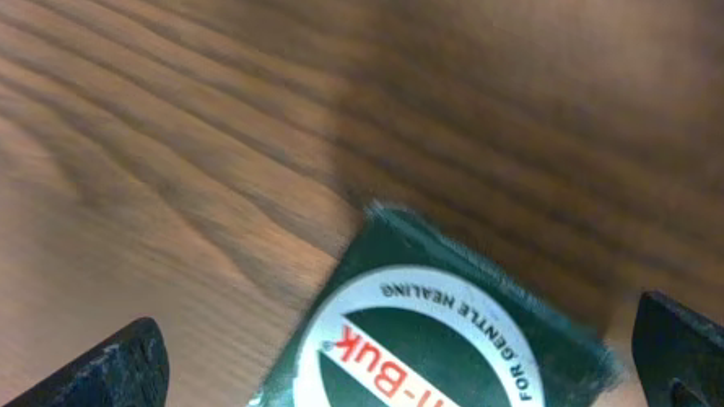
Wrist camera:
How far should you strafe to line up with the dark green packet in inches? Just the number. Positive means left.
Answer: -0.4
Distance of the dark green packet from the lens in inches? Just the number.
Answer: 4.5
